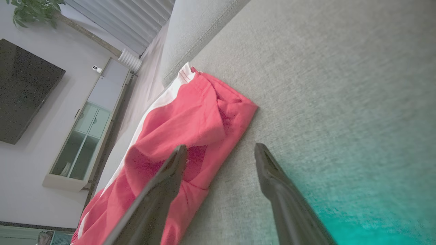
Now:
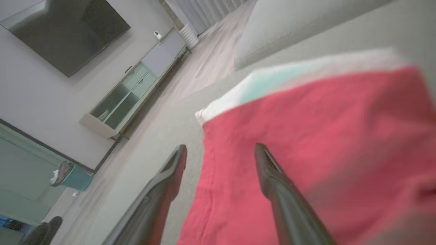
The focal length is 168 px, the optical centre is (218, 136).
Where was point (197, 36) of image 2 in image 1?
[139, 57]
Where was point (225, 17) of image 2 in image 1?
[160, 32]
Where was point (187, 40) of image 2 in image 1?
[130, 65]
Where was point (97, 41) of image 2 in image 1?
[33, 96]
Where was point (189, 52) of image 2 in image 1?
[136, 76]
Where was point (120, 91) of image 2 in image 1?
[75, 138]
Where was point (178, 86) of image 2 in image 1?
[134, 114]
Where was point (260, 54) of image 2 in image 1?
[178, 72]
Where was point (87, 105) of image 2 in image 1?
[45, 166]
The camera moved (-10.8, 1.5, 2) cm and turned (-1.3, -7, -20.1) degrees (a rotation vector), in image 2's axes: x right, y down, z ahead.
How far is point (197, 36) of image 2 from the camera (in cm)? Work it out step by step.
Match in image 1: (139, 57)
Lens distortion: small
Corrected for the turn = (139, 57) rotated by (1.3, 7, 20.1) degrees = (193, 37)
Shift in x = 193 - 197 = -4 px, too small to triangulate
Depth by eye: about 376.5 cm
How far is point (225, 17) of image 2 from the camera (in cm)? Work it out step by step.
Match in image 1: (160, 32)
Lens distortion: small
Corrected for the turn = (160, 32) rotated by (1.3, 7, 20.1) degrees = (220, 19)
Shift in x = 220 - 225 = -5 px, too small to triangulate
Depth by eye: about 324.3 cm
